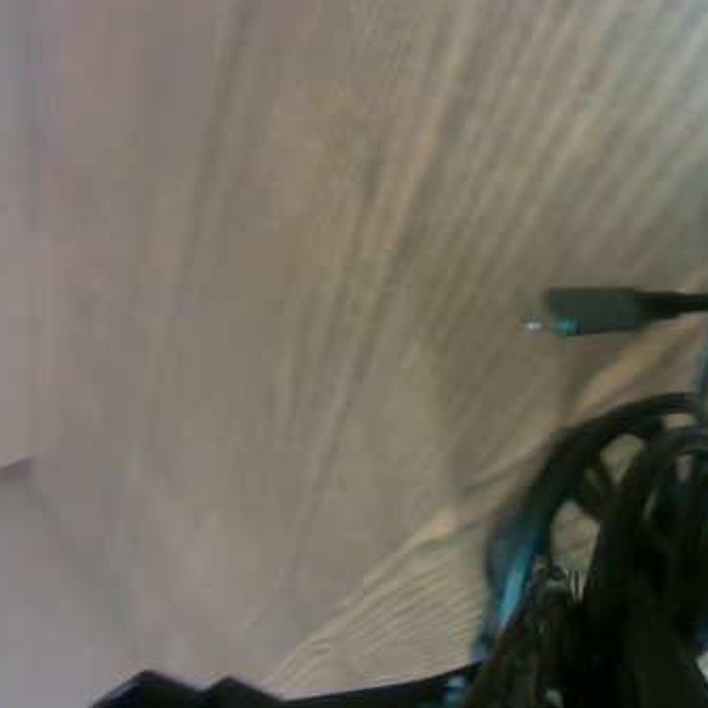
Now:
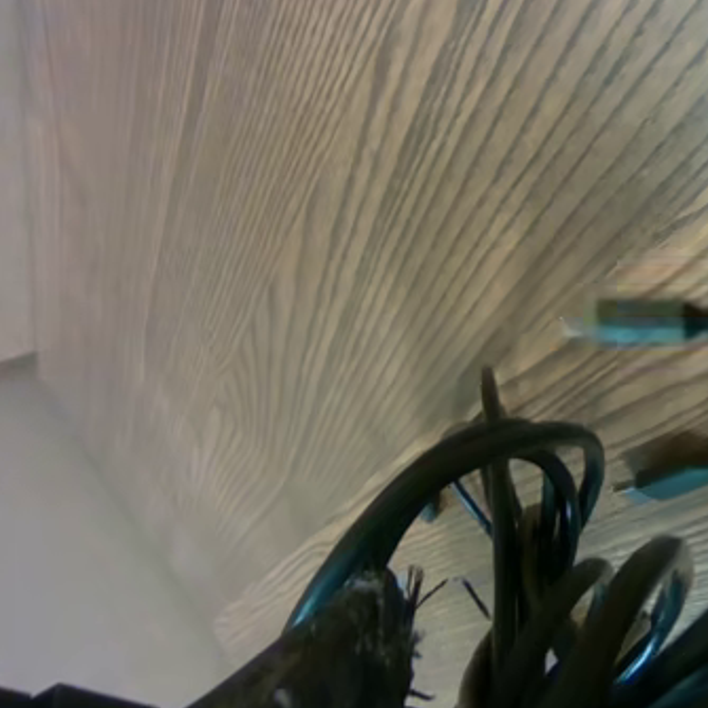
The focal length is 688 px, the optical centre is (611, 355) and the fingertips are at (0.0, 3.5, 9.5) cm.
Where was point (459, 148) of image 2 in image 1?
[447, 255]
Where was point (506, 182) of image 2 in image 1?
[491, 285]
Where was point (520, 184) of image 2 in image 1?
[505, 286]
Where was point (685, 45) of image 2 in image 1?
[650, 161]
